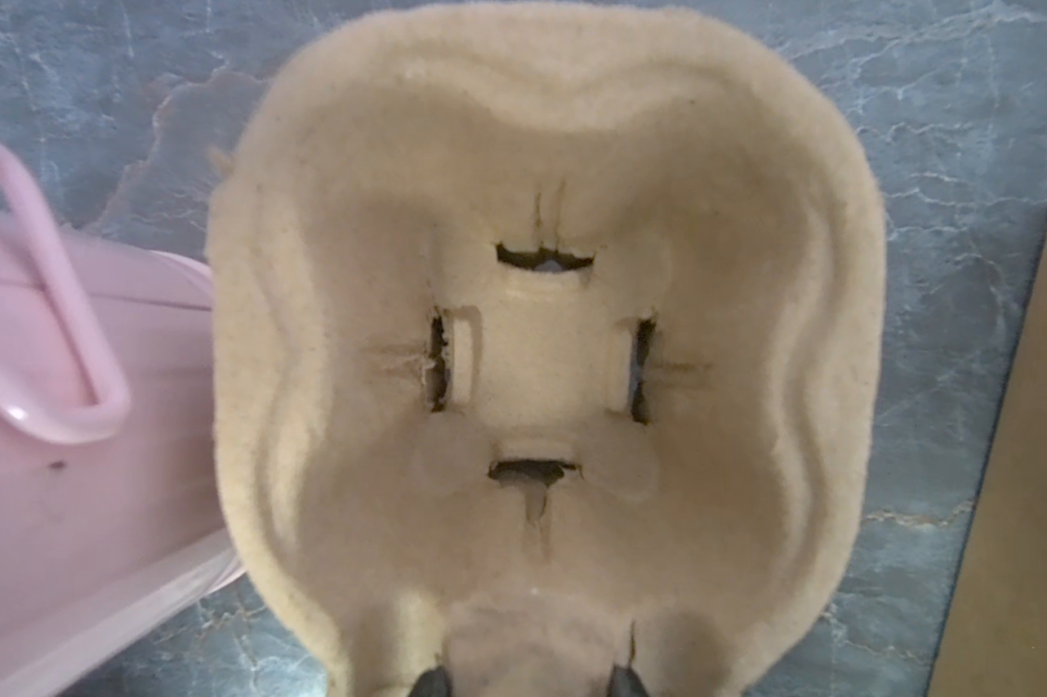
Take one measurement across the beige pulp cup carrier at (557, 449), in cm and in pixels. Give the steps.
Actual span ≈ 10.4 cm
Edges: (216, 449), (869, 449)
Span in pixels = 869 - 216 = 653 px
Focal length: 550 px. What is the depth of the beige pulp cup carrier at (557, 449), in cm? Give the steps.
Distance = focal length · actual span / span in pixels = 550 · 10.4 / 653 = 8.8 cm
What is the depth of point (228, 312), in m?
0.09
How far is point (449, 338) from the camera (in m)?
0.13
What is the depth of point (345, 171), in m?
0.09
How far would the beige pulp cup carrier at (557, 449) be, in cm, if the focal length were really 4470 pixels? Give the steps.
Distance = focal length · actual span / span in pixels = 4470 · 10.4 / 653 = 71.2 cm
